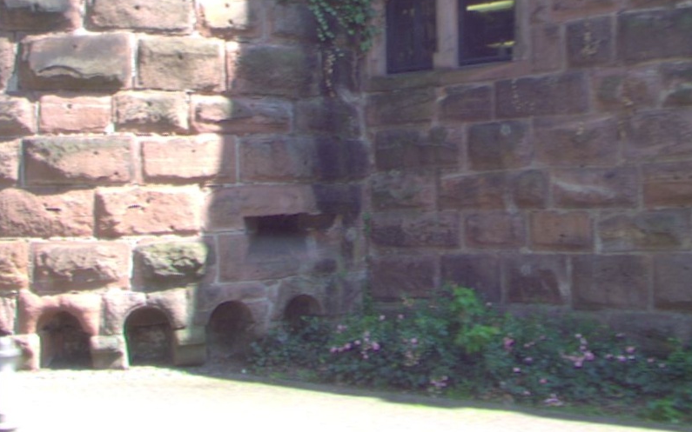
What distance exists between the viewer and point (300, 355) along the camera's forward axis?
8082 millimetres

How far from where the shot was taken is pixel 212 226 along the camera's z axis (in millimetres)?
7903

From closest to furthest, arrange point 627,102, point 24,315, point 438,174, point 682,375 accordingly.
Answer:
point 682,375, point 627,102, point 24,315, point 438,174

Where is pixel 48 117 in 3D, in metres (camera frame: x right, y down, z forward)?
(-2.53, -0.81, 7.68)

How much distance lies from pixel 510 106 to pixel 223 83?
261cm

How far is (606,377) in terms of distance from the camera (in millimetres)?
6295

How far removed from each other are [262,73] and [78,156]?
1.74 meters

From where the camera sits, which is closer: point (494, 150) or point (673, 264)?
point (673, 264)

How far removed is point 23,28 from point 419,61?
3590 millimetres

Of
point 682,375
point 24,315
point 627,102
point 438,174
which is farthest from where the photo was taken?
point 438,174

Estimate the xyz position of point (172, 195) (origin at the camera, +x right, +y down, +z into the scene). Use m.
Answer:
(-1.50, -0.17, 7.76)

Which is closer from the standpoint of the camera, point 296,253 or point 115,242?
point 115,242

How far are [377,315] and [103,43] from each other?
3.53 meters

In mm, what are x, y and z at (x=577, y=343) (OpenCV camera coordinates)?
(1936, 1025, 6963)

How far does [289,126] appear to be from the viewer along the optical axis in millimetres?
8193

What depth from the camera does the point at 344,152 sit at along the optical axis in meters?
8.51

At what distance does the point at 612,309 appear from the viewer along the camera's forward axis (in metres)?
7.19

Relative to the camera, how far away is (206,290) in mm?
7862

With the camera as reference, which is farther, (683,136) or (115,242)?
(115,242)

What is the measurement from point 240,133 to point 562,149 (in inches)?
116

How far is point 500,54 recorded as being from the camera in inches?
320

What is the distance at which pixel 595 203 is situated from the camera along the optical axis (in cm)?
728

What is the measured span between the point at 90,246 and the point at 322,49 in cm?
276
